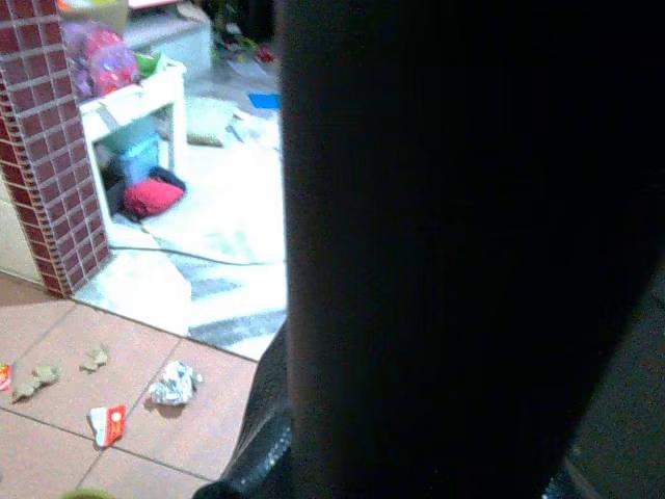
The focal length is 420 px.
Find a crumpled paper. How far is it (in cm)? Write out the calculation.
Location: (171, 383)
Edges: (158, 374), (192, 399)
Size in the image = √((192 - 158)² + (399 - 374)²) = 42 px
Real size ≈ 9.5 cm
Distance from the camera = focal length × real size / size in the image = 420 × 9.5 / 42 = 95.0 cm
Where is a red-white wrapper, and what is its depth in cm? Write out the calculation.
Location: (106, 422)
Edges: (106, 407), (111, 445)
Size in the image = √((111 - 106)² + (445 - 407)²) = 38 px
Real size ≈ 7.8 cm
Distance from the camera = focal length × real size / size in the image = 420 × 7.8 / 38 = 86.2 cm
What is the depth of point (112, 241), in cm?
126.1
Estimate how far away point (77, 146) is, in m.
0.962
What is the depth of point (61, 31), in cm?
84.1
